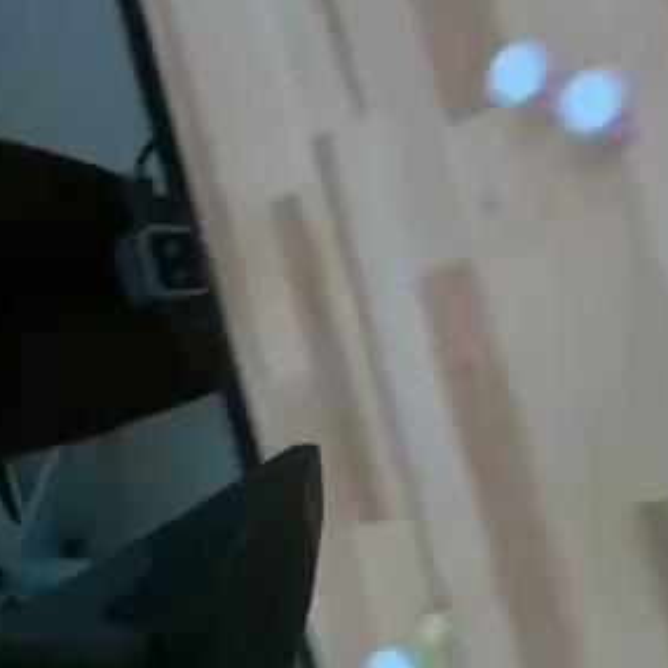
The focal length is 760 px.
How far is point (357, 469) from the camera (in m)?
0.472
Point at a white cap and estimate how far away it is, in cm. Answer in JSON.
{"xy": [519, 64], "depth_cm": 34.5}
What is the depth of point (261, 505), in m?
0.082
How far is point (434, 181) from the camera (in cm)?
43.4
